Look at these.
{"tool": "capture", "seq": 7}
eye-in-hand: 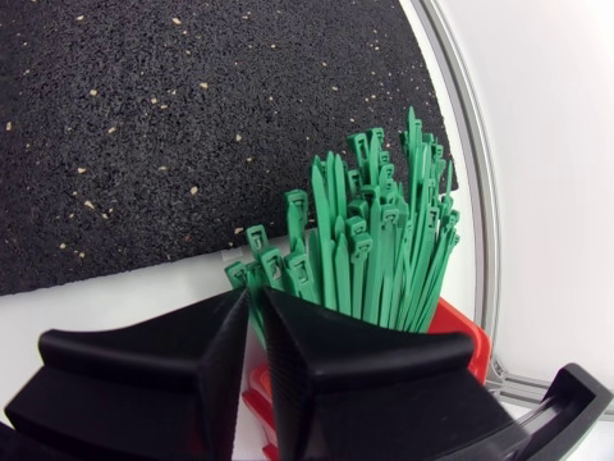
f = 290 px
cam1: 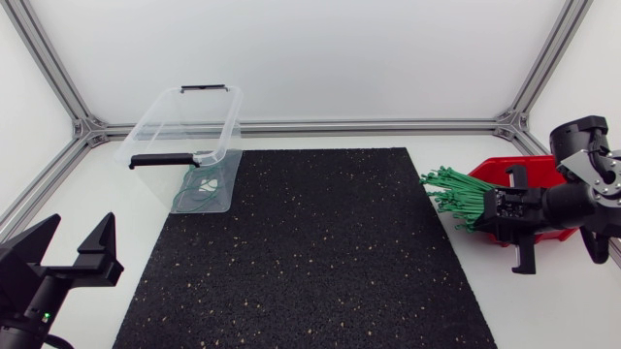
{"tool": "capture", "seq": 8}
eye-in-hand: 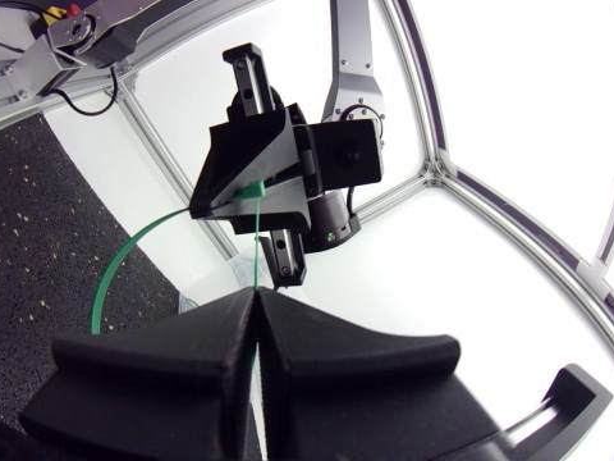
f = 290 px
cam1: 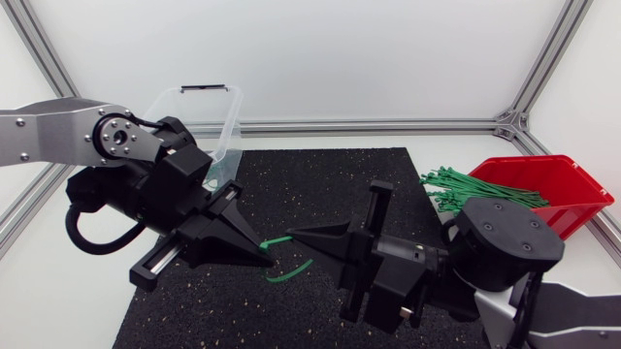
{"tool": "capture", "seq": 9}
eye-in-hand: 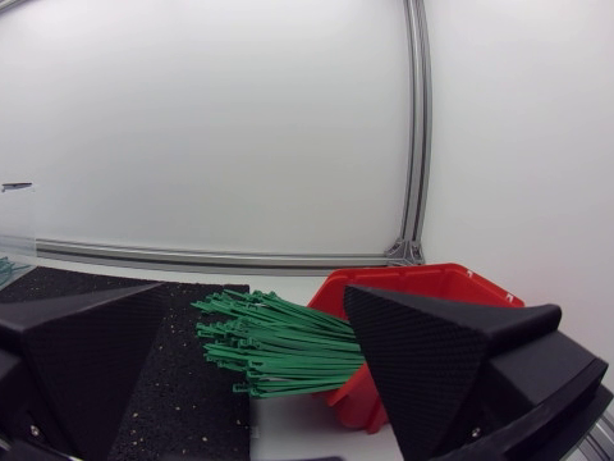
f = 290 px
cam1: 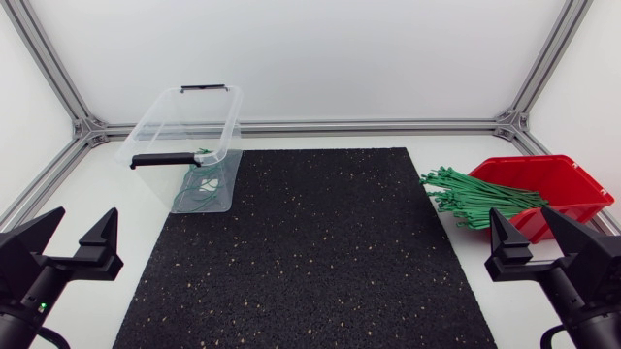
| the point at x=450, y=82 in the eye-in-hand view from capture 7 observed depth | 38.8 cm. |
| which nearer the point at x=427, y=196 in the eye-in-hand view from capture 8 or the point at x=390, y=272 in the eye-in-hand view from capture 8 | The point at x=390, y=272 in the eye-in-hand view from capture 8. |
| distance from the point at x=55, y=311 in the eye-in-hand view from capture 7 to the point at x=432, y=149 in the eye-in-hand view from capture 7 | 24.0 cm. |
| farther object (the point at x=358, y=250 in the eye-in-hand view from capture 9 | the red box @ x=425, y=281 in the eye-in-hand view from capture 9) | The point at x=358, y=250 in the eye-in-hand view from capture 9. |
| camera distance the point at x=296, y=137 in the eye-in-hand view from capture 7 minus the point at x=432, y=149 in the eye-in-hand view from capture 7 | 5.4 cm. |
